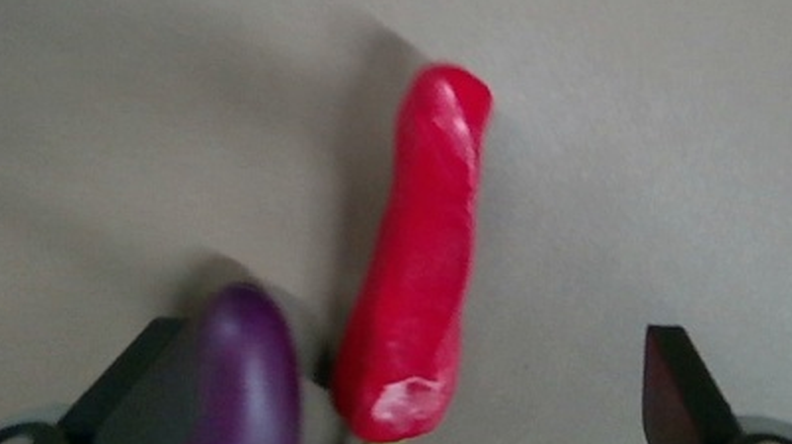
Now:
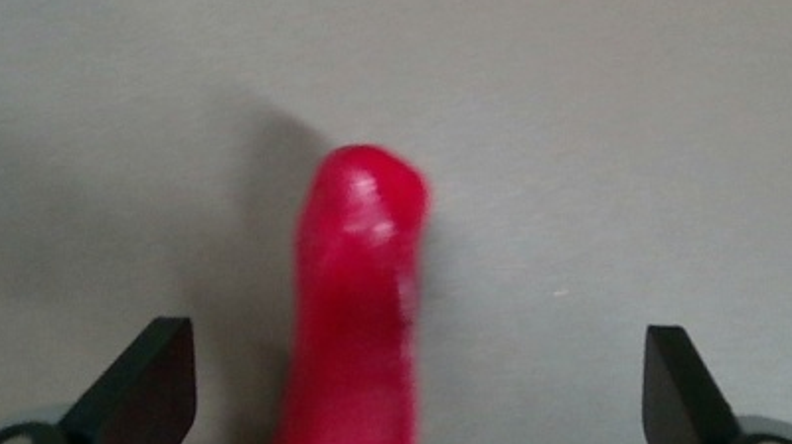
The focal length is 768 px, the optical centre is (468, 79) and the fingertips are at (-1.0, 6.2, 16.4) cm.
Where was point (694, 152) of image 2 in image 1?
[709, 78]
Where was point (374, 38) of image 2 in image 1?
out of view
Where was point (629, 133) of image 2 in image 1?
[657, 60]
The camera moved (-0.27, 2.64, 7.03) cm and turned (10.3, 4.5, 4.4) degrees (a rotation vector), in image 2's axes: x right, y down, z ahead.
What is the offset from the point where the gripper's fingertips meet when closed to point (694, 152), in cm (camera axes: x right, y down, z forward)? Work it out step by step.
Same point in image 1: (709, 78)
Lens distortion: small
Without the rotation = (709, 78) rotated by (-10.3, -4.5, -4.4) degrees = (651, 200)
Shift in y = 200 - 152 = 48 px
Pixels from centre = 200 - 79 = 121 px
Depth = (focal length * move down - pixels from centre * move ahead) / shift = (768 * 2.64 - 121 * 7.03) / 48 = (2027.52 - 850.63) / 48 = 1176.89 / 48 = 24.5 cm
Right of the camera = (x - centre x) * depth / focal length = (694 - 468) * 24.5 / 768 = 7.2 cm
Down from the camera = (y - centre y) * depth / focal length = (152 - 79) * 24.5 / 768 = 2.3 cm
From the fingertips = (right, down, depth) - fingertips = (7.2, 2.3, 24.5) - (-1.0, 6.2, 16.4) = (8.2, -3.9, 8.1) cm
Would closing now pinch that exact spot? no
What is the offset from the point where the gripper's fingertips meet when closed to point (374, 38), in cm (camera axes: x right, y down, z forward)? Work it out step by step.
Same point in image 1: out of view, so can't triangulate
Depth ~ 20.6 cm
Right of the camera = (x - centre x) * depth / focal length = (374 - 468) * 20.6 / 768 = -2.5 cm
Down from the camera = (y - centre y) * depth / focal length = (38 - 79) * 20.6 / 768 = -1.1 cm
From the fingertips = (right, down, depth) - fingertips = (-2.5, -1.1, 20.6) - (-1.0, 6.2, 16.4) = (-1.5, -7.3, 4.2) cm
Would closing now pinch that exact spot? no
